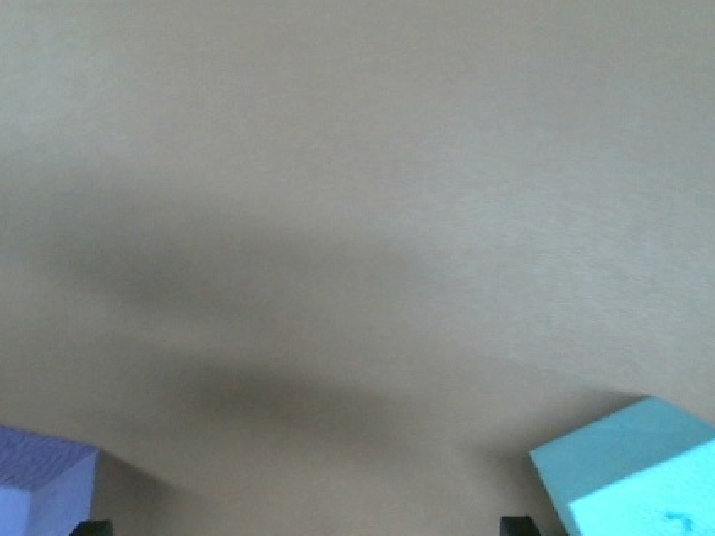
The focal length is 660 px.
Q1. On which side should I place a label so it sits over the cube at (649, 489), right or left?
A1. Right.

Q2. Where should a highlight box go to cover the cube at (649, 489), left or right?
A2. Right.

